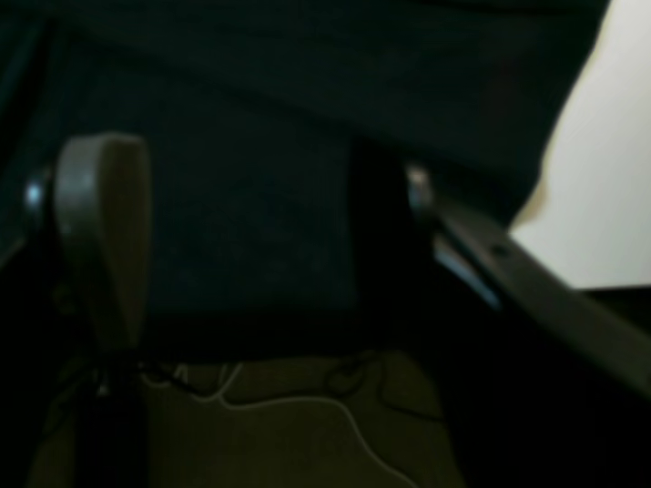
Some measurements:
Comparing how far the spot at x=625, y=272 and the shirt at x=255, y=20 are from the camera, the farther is the spot at x=625, y=272.
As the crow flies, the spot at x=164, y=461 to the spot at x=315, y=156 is 33.0 in.
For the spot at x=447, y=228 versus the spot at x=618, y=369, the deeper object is the spot at x=447, y=228.
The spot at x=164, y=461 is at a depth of 33.7 in.
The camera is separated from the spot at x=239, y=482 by 34.9 in.
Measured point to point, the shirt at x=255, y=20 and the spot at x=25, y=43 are 3.2 in apart.
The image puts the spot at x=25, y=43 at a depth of 6.0 in.
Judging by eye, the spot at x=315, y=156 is 7.0 in from the camera.
